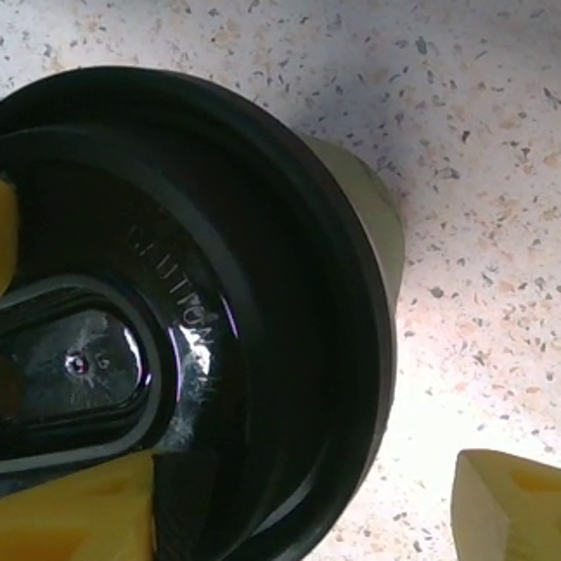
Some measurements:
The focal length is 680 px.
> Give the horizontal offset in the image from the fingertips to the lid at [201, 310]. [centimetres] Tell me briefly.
Estimate: 1.5 centimetres left.
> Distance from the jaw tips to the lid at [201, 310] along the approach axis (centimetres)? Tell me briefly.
Something like 0.8 centimetres.
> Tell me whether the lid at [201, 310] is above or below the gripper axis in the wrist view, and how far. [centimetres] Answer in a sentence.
Go 2.3 centimetres up.
